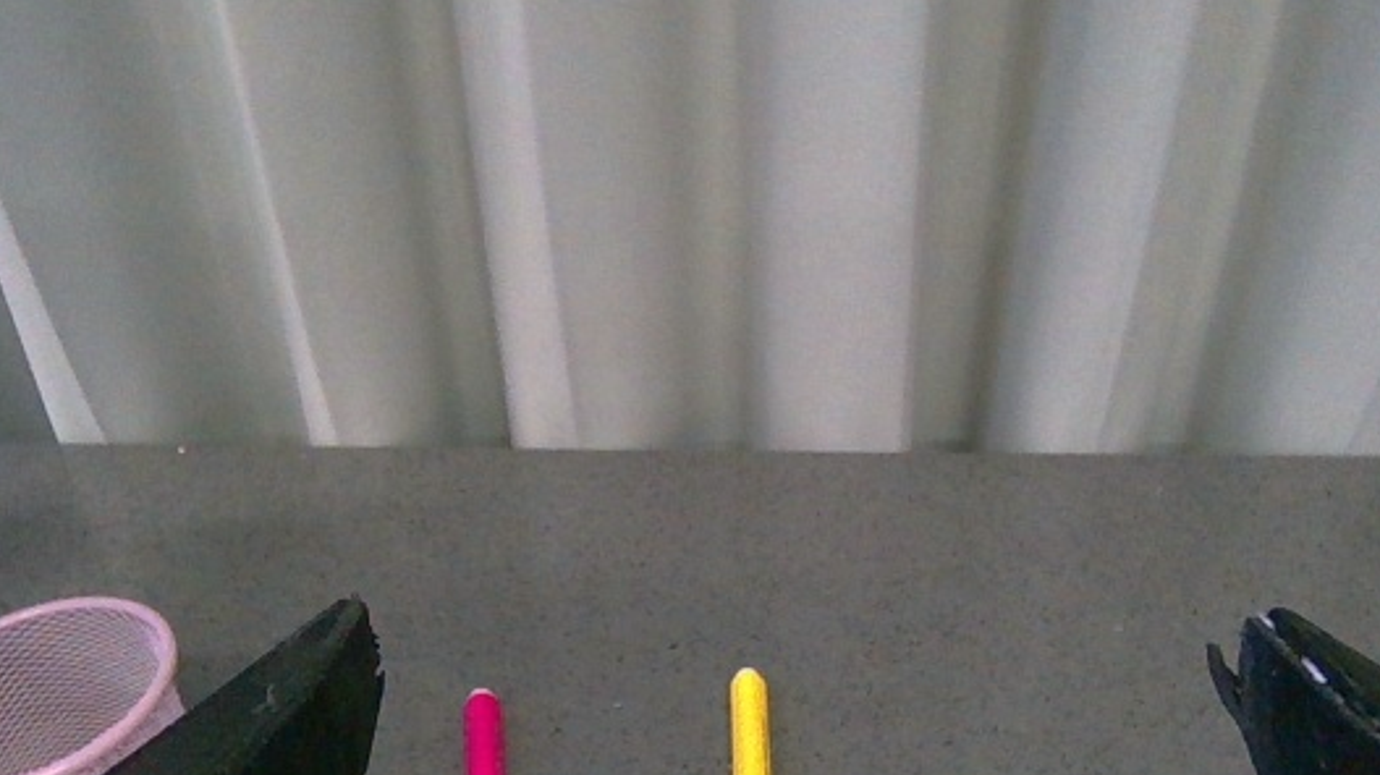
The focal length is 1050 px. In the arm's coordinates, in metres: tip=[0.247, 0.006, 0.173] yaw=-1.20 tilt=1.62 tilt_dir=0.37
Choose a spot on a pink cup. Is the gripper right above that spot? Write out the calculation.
Pink cup: at (1, 718)
Spot straight below the gripper: below the image
Offset right in the image ≈ -0.263 m
Offset up in the image ≈ 0.195 m
Image right, in the arm's axes = (cos(yaw), sin(yaw)) = (cos(-1.20), sin(-1.20)) = (0.362, -0.932)
Image up, in the arm's axes = (-sin(yaw), cos(yaw)) = (0.932, 0.362)
Move = offset right × image right + offset up × image up = -0.263 × (0.362, -0.932) + 0.195 × (0.932, 0.362) = (0.087, 0.316) m
Goal = tip + move = (0.247, 0.006) + (0.087, 0.316) = (0.334, 0.322) m
Length of the move = √(0.087² + 0.316²) = 0.328 m
Lined up (within 0.02 m)? 0.328 ≥ 0.02, so no
